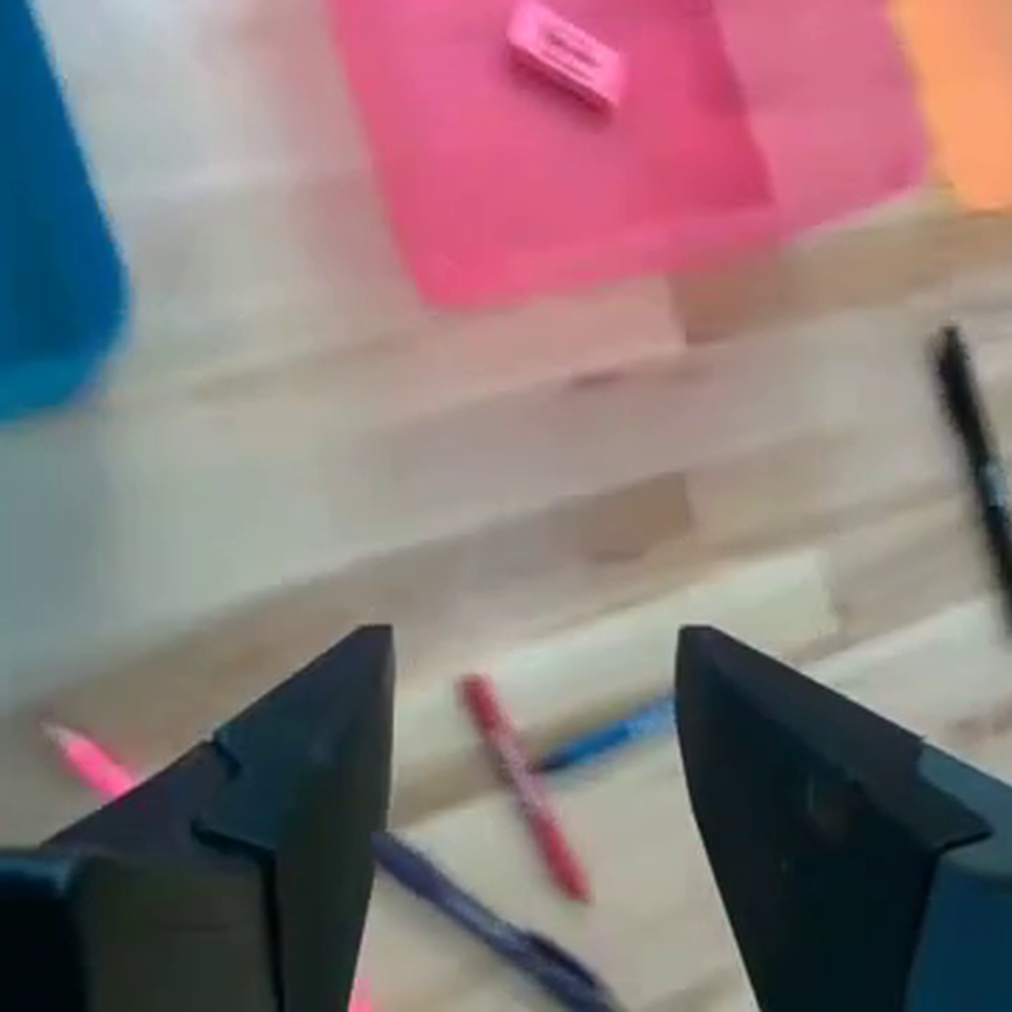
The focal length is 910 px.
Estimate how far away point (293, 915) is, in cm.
6.5
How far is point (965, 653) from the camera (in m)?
0.382
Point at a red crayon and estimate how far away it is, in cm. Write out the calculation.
Position in the image: (476, 687)
Edges: (468, 675), (581, 902)
Size in pixels = sqrt((581 - 468)^2 + (902 - 675)^2) = 254 px
True size ≈ 8.7 cm
Distance = focal length * true size / size in pixels = 910 * 8.7 / 254 = 31.2 cm
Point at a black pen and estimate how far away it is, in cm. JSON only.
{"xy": [962, 406], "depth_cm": 39.6}
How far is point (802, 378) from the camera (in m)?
0.373
